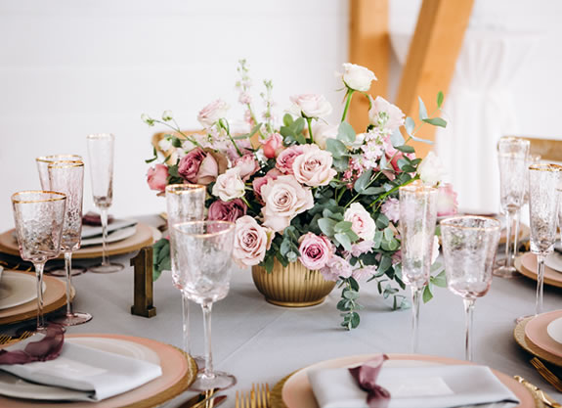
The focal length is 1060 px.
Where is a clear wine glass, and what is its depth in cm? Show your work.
Location: (180, 213)
Edges: (182, 184), (199, 368)
Span in pixels = √((199 − 182)² + (368 − 184)²) = 185 px
Real span ≈ 24.4 cm
Distance from the camera = focal length × real span / span in pixels = 1060 × 24.4 / 185 = 139.8 cm
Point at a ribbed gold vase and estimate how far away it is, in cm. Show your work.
Location: (291, 285)
Edges: (253, 279), (330, 291)
Span in pixels = √((330 − 253)² + (291 − 279)²) = 78 px
Real span ≈ 11.9 cm
Distance from the camera = focal length × real span / span in pixels = 1060 × 11.9 / 78 = 161.7 cm
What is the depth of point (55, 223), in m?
1.495
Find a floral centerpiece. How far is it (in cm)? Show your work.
Location: (307, 184)
Edges: (143, 119), (453, 210)
Span in pixels = √((453 − 143)² + (210 − 119)²) = 323 px
Real span ≈ 47.9 cm
Distance from the camera = focal length × real span / span in pixels = 1060 × 47.9 / 323 = 157.2 cm
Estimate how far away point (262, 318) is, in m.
1.589
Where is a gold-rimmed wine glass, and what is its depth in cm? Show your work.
Location: (71, 227)
Edges: (67, 160), (73, 325)
Span in pixels = √((73 − 67)² + (325 − 160)²) = 165 px
Real span ≈ 25.1 cm
Distance from the camera = focal length × real span / span in pixels = 1060 × 25.1 / 165 = 161.2 cm
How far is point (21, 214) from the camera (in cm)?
146.6
